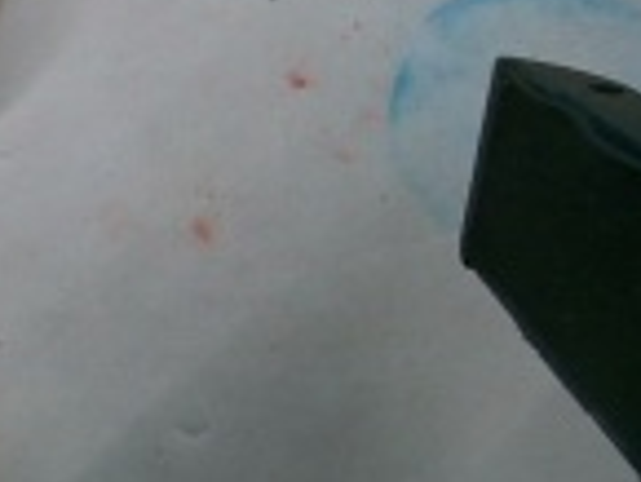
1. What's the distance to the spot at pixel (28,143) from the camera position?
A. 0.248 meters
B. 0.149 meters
B
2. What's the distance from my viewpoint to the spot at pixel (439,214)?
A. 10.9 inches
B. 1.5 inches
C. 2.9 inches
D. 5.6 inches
D
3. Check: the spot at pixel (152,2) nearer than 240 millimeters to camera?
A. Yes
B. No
A
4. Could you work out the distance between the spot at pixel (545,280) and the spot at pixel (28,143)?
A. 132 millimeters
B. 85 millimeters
B
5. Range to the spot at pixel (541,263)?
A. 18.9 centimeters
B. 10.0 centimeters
B
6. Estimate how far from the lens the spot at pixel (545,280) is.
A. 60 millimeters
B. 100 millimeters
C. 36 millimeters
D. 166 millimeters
B
